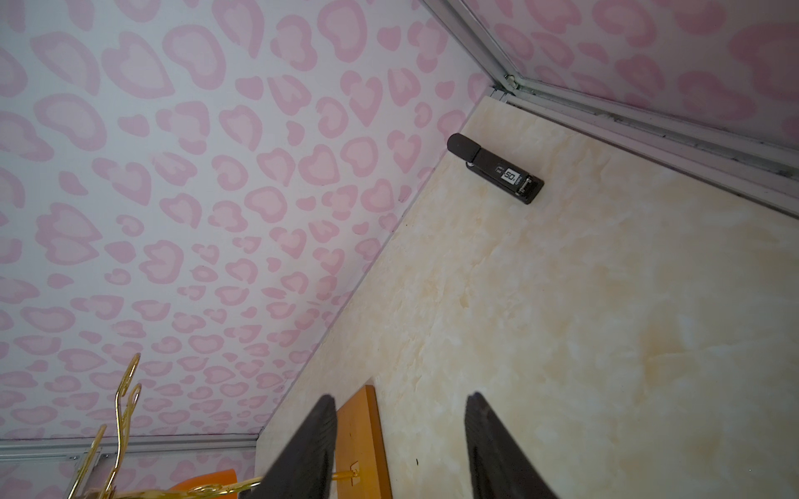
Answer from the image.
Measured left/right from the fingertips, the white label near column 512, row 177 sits 14.7 cm to the right.
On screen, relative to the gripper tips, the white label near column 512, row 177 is higher.
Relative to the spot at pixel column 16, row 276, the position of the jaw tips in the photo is lower.
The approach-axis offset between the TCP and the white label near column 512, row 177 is 28.5 cm.
